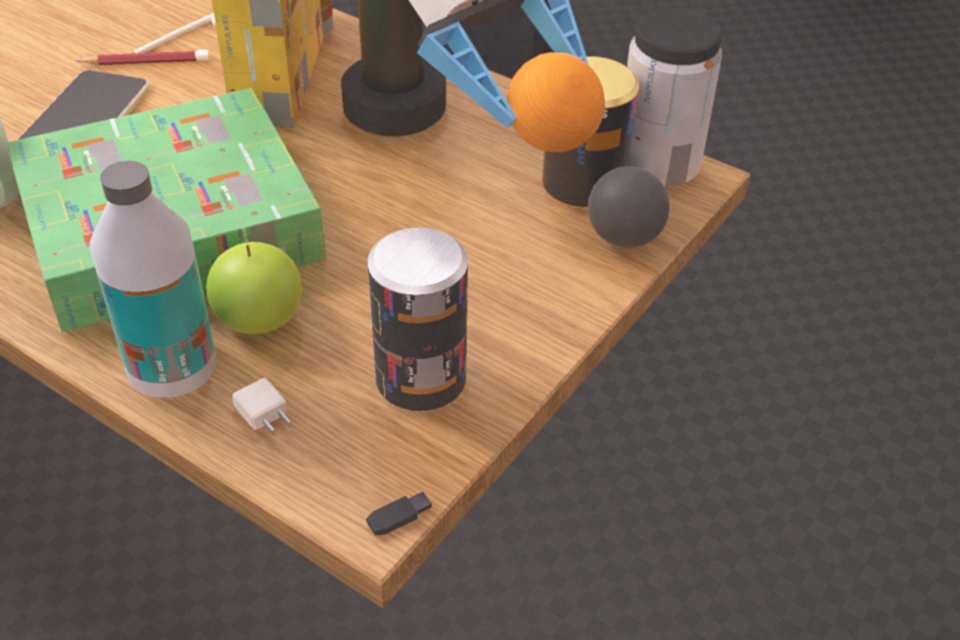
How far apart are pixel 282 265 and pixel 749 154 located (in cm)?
185.2

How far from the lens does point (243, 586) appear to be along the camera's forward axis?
66.24 inches

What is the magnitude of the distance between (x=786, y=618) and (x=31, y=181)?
4.071ft

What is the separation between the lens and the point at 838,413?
195.1cm

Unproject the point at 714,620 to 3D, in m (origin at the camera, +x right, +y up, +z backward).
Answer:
(0.345, -0.442, -1.656)

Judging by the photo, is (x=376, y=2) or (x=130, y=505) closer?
(x=376, y=2)

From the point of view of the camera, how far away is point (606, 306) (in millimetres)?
886

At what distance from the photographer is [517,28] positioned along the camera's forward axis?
7.966 feet

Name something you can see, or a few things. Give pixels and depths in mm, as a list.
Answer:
- plug [261,405]: 785 mm
- pencil [148,58]: 1122 mm

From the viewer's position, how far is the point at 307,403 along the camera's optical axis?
80.8cm

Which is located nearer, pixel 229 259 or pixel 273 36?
pixel 229 259

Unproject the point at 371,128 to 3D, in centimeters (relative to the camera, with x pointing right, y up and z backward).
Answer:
(-10.0, 17.7, -103.9)

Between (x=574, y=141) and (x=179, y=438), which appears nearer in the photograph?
(x=574, y=141)

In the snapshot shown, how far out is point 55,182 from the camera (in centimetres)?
89.9

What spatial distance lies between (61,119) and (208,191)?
0.790 ft

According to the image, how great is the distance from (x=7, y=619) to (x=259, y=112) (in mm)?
1030

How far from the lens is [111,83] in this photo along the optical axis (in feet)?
3.56

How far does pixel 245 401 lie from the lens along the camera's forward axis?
2.584 ft
